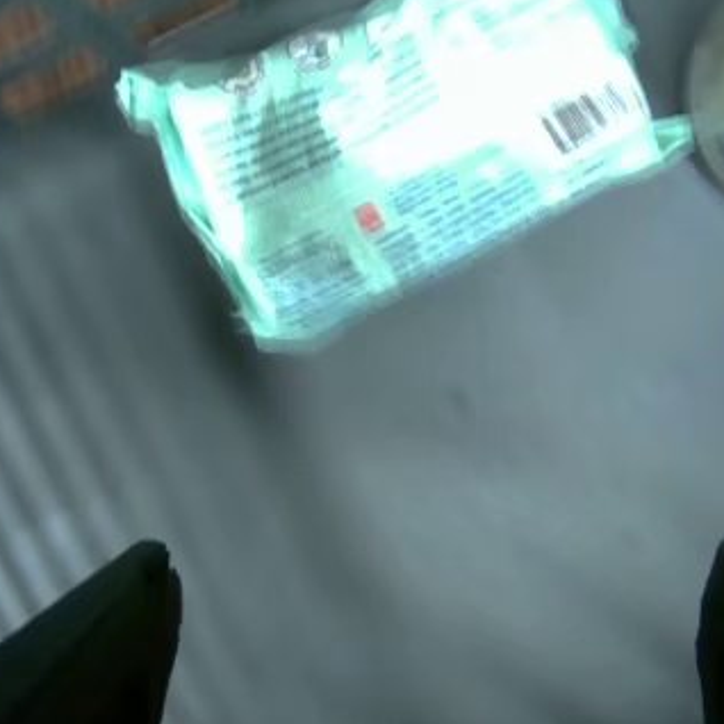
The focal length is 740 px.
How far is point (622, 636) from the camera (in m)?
0.206
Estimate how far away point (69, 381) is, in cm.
20.7
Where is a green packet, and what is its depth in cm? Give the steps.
Pixel: (369, 149)
Endpoints: (189, 224), (618, 4)
Size in the image = √((618 − 189)² + (224 − 4)²) = 482 px
Real size ≈ 11.3 cm
Distance = focal length × real size / size in the image = 740 × 11.3 / 482 = 17.3 cm
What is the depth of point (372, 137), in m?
0.169
